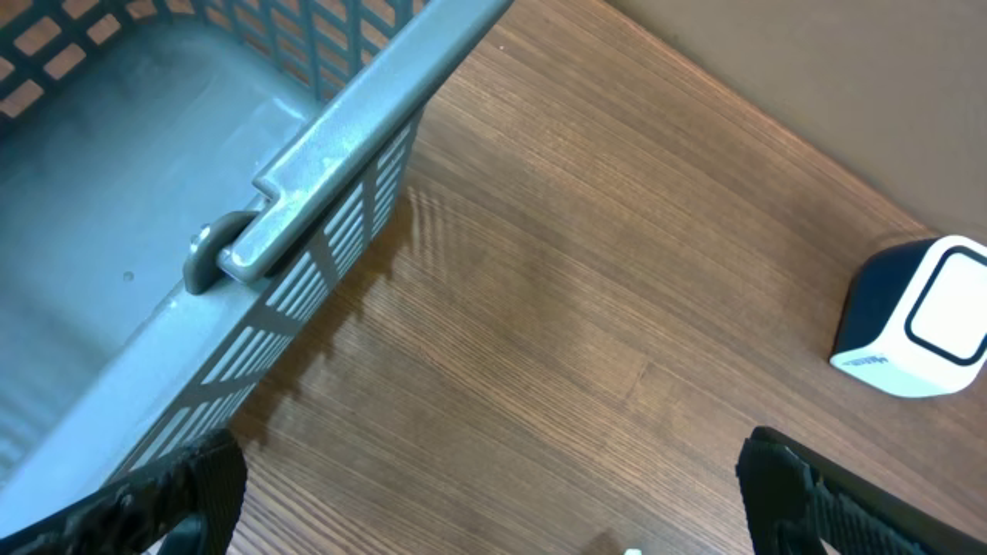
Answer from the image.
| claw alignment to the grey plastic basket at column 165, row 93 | 0.240 m left, 0.035 m up |
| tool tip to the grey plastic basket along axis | 0.313 m |
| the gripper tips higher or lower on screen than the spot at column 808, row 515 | higher |
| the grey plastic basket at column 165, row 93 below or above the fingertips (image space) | above |
